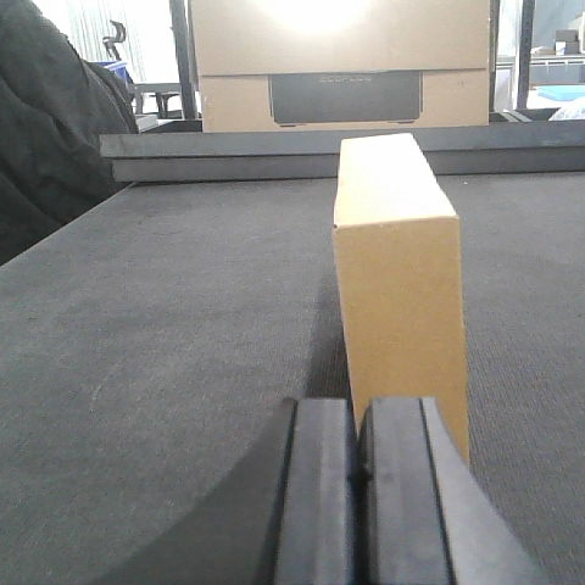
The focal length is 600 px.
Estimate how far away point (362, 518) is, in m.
0.084
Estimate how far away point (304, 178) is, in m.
0.979
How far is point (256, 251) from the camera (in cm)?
67.0
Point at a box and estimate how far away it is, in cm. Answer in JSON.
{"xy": [397, 226], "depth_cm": 24.0}
